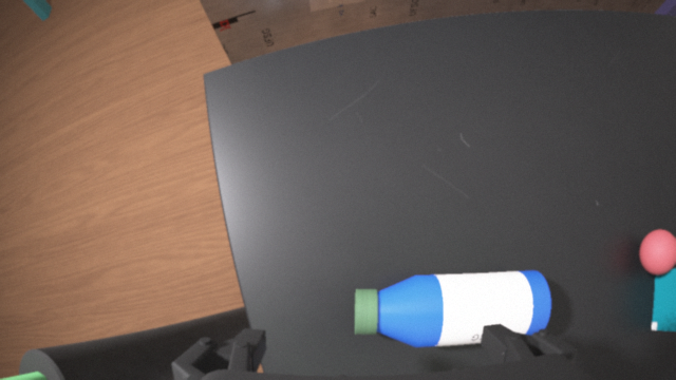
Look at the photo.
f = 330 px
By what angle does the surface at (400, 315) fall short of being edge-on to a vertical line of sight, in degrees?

66°.

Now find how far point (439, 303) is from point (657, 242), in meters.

0.227 m.

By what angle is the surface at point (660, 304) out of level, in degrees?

90°.

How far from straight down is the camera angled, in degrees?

15°.

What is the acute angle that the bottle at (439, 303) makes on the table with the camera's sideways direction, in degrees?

2°.

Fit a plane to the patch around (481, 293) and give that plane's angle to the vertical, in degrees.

62°.

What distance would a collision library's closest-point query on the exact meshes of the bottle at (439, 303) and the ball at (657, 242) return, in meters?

0.140 m.

